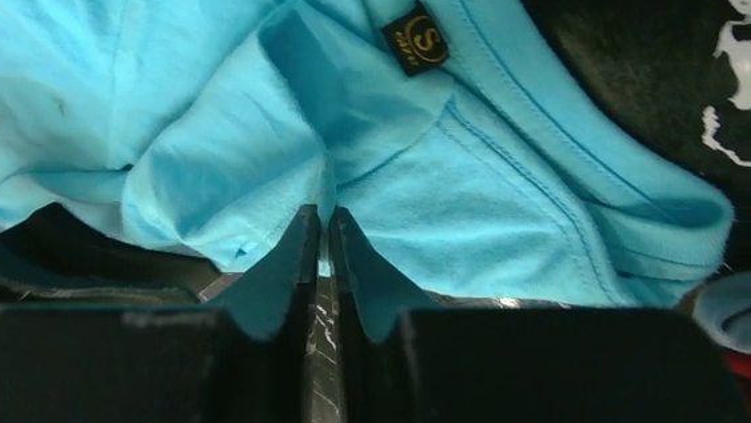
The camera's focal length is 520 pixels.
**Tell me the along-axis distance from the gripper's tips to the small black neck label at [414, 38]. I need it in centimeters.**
~2.8 cm

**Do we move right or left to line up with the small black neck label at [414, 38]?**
right

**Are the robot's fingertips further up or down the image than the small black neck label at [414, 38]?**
down

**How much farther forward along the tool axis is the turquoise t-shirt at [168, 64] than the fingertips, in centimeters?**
~6.7 cm

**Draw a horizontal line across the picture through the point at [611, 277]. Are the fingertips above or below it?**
above

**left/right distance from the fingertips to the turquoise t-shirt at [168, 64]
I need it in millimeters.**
left: 57 mm

